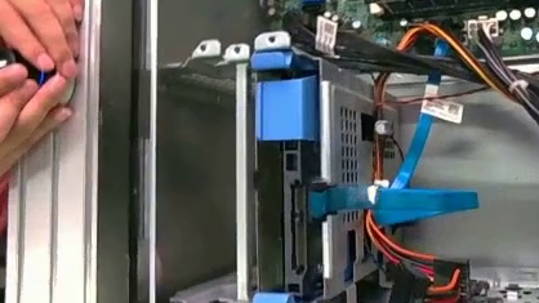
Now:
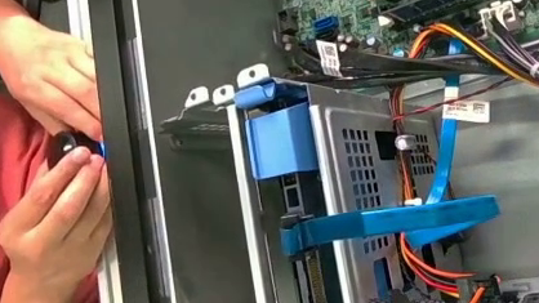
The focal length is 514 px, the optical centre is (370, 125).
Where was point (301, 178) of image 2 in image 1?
[302, 146]
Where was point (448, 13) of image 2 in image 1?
[434, 15]
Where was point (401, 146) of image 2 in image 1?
[380, 130]
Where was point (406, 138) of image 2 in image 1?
[385, 124]
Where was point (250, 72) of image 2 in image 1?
[270, 38]
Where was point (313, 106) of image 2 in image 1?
[324, 81]
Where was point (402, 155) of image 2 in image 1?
[379, 138]
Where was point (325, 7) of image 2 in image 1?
out of view
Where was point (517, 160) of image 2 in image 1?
[468, 160]
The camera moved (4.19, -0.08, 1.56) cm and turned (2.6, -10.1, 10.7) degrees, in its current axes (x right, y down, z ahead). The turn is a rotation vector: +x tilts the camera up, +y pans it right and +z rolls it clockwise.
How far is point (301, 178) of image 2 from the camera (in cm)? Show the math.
In image 1: (302, 146)
Lens distortion: small
Corrected for the turn = (302, 146) rotated by (-2.6, 10.1, -10.7) degrees = (400, 173)
Shift in x = 400 - 301 = 99 px
Pixels from centre = 400 - 370 = 30 px
Depth = (focal length * move right - pixels from centre * move ahead) / shift = (514 * 4.19 - 30 * 1.56) / 99 = (2153.66 - 46.8) / 99 = 2106.86 / 99 = 21.3 cm
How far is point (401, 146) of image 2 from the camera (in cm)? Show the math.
In image 1: (380, 130)
Lens distortion: small
Corrected for the turn = (380, 130) rotated by (-2.6, 10.1, -10.7) degrees = (474, 143)
Shift in x = 474 - 401 = 73 px
Pixels from centre = 474 - 370 = 104 px
Depth = (focal length * move right - pixels from centre * move ahead) / shift = (514 * 4.19 - 104 * 1.56) / 73 = (2153.66 - 162.24) / 73 = 1991.42 / 73 = 27.3 cm
